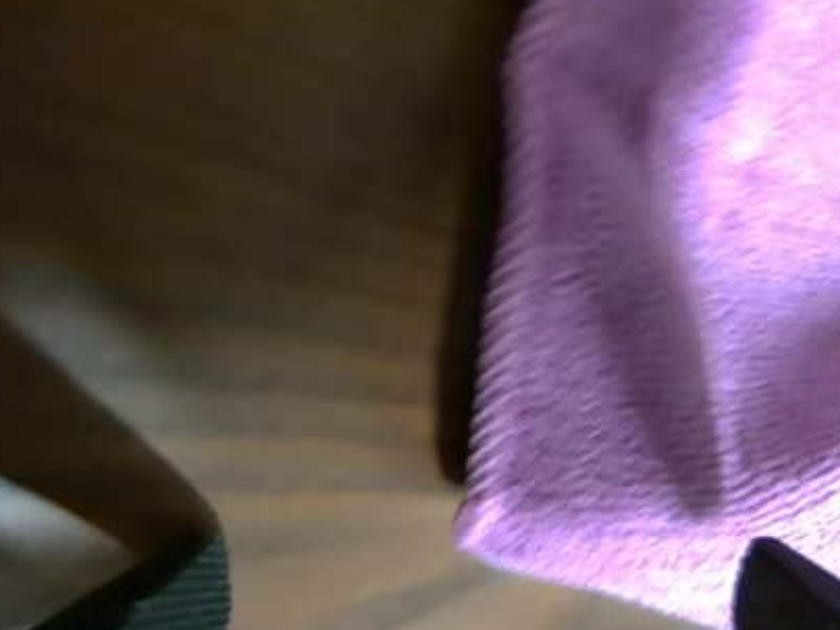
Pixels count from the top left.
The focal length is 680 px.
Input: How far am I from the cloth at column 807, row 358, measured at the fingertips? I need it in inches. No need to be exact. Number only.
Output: 3
